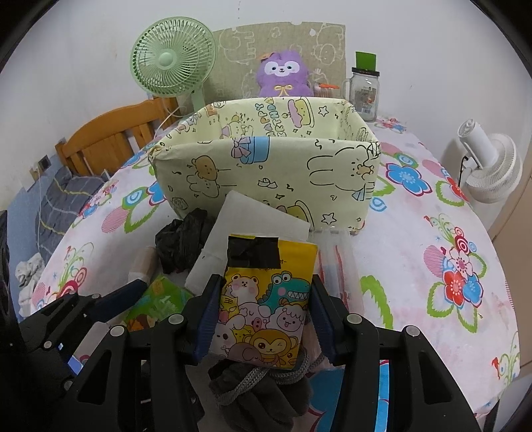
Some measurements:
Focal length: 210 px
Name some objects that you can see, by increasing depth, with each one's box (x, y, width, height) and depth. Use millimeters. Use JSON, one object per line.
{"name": "cream fabric storage box", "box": [149, 97, 231, 133], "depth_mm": 136}
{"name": "green plastic packet", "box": [124, 275, 70, 56], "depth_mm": 138}
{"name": "black plastic bag", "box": [155, 208, 59, 66], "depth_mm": 169}
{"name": "glass mason jar", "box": [342, 67, 38, 55], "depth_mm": 370}
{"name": "purple plush toy", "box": [257, 50, 57, 47], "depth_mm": 404}

